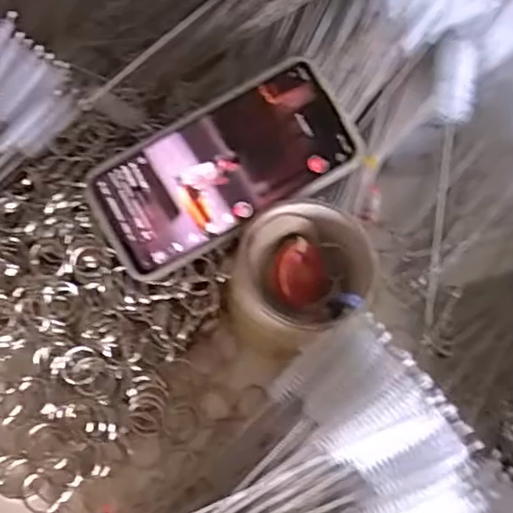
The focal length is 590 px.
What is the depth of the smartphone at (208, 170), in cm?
36.9
